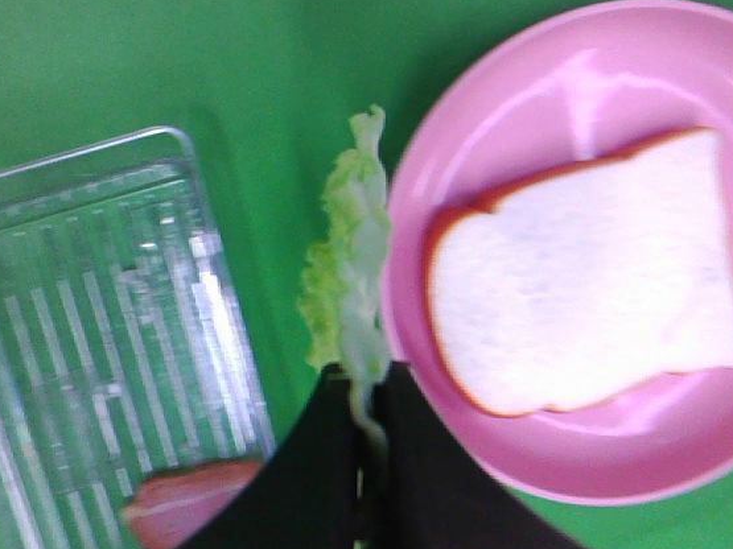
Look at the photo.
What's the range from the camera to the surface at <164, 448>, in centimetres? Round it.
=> 29 centimetres.
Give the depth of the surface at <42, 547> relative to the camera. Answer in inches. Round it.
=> 11 inches.
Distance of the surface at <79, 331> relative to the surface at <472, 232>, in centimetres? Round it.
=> 17 centimetres.
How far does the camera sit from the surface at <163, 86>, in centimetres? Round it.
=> 27 centimetres.
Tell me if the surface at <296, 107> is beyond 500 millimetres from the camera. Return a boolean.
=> False
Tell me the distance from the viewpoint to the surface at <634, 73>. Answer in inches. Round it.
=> 11 inches.
